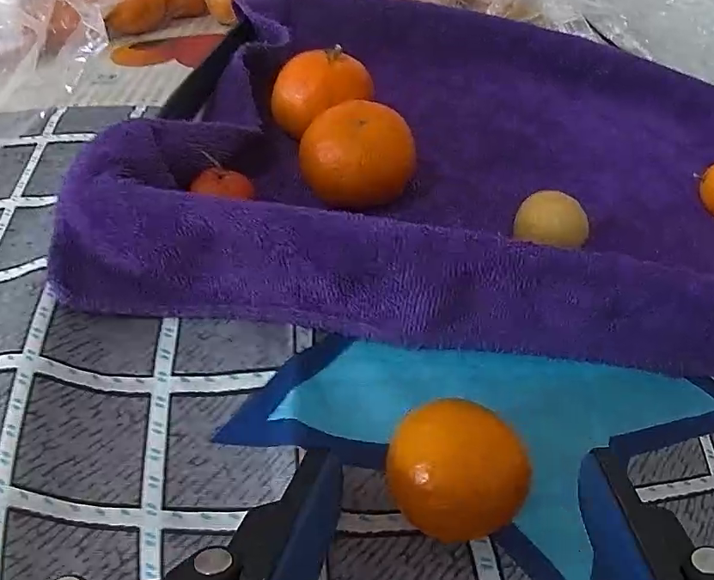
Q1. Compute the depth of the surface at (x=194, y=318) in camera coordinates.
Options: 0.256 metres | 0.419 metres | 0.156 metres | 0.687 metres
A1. 0.156 metres

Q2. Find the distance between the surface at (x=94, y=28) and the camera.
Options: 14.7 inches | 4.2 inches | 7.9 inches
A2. 7.9 inches

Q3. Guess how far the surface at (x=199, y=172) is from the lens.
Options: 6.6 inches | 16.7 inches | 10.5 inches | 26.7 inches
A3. 6.6 inches

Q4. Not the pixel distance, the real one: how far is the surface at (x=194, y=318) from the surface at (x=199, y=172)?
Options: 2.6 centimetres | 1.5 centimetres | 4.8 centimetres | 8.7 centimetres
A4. 4.8 centimetres

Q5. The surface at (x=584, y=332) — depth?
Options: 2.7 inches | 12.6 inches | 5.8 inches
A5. 5.8 inches

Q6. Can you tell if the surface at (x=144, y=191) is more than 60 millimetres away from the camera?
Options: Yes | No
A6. Yes

